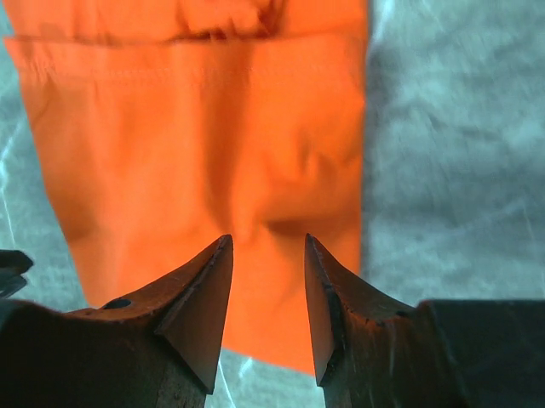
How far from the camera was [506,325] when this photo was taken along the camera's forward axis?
0.105ft

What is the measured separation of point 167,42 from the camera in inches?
6.07

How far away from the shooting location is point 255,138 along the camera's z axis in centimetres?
15.7

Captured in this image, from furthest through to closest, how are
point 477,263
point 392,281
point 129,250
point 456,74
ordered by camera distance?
1. point 129,250
2. point 392,281
3. point 477,263
4. point 456,74

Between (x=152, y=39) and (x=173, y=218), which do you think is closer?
(x=152, y=39)

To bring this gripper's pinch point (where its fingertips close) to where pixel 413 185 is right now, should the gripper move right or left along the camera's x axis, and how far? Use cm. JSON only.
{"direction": "right", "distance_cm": 6.7}

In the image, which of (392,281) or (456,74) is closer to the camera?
(456,74)

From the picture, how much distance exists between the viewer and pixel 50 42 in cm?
17.7

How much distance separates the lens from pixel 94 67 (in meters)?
0.170

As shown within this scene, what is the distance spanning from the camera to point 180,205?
175 mm

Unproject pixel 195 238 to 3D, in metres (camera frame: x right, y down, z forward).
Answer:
(-0.045, 0.019, 0.179)

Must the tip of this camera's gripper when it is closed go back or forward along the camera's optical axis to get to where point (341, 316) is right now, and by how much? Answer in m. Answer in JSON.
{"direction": "back", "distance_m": 0.083}

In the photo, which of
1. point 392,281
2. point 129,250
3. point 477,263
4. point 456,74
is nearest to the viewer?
point 456,74

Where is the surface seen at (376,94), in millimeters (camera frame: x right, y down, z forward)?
(43, -47, 146)

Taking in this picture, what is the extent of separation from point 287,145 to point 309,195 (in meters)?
0.025

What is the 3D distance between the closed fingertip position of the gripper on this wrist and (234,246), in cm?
3.2

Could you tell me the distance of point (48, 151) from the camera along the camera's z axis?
21.1 cm

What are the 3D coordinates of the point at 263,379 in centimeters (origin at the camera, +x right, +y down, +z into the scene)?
(-1.2, 13.3, 25.0)

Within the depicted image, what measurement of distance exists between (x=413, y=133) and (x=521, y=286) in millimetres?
87

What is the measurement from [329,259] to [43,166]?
208 mm

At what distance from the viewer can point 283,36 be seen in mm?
141

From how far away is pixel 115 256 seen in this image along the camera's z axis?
0.212 m

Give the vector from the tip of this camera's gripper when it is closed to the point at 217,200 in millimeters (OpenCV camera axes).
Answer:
(-26, -19, 18)

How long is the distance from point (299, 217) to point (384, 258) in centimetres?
5.2

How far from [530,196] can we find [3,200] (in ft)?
1.270

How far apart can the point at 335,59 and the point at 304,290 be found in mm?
114

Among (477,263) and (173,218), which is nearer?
(477,263)
